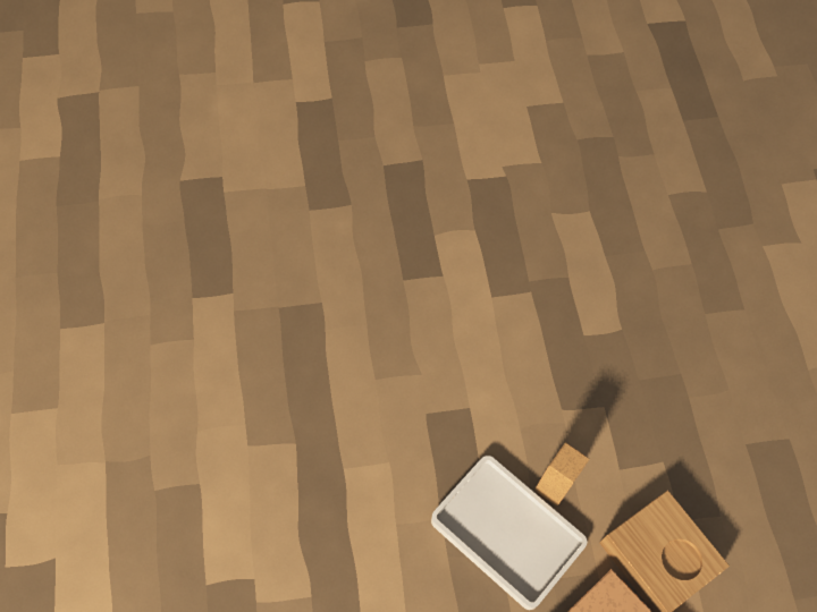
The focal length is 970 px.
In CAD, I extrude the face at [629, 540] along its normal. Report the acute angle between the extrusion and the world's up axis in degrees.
0
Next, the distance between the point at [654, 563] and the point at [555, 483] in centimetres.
8
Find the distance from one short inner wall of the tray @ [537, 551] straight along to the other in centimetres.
9
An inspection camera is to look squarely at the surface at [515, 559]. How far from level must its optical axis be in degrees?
90
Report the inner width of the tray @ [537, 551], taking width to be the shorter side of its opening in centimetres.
6
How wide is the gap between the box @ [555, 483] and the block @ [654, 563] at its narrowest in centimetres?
4
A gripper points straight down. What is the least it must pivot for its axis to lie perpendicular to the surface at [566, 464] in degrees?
0
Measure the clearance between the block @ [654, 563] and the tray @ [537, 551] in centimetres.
1
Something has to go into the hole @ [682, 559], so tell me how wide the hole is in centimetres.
3
